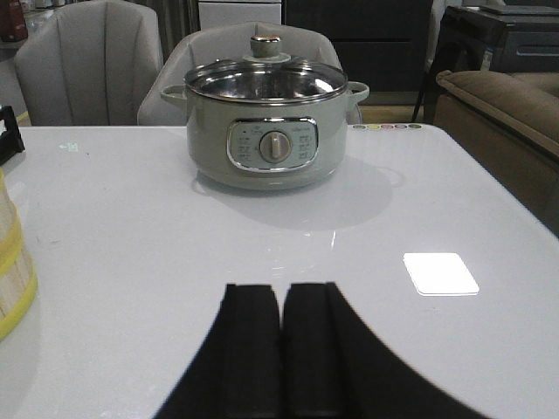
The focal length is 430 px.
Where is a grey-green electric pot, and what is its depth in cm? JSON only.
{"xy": [266, 124], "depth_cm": 54.0}
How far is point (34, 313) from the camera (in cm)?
41.2
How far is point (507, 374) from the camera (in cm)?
35.6
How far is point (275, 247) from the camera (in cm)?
50.2
